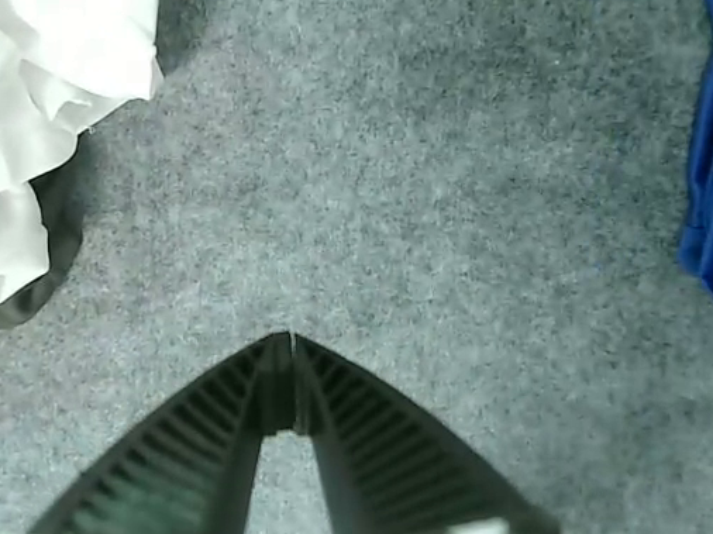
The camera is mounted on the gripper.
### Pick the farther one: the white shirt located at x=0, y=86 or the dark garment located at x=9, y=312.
I think the dark garment.

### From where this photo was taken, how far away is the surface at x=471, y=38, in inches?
It's roughly 8.4 inches from the lens.

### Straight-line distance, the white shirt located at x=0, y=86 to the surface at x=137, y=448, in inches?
About 4.5 inches.

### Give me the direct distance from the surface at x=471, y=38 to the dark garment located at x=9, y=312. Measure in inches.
approx 7.2 inches

